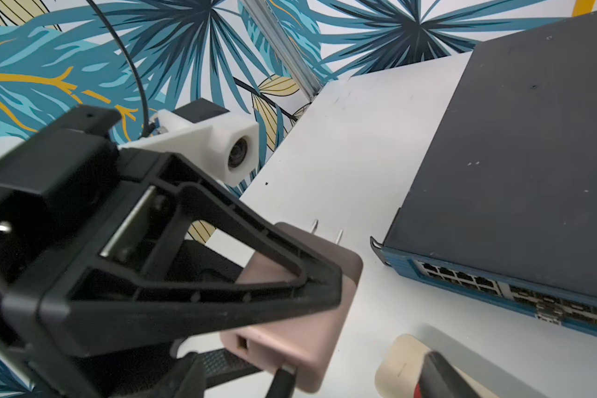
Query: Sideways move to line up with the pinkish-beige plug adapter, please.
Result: Left 0.5 cm
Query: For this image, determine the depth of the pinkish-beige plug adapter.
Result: 10.1 cm
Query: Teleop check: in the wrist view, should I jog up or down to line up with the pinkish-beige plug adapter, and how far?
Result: Up 0.2 cm
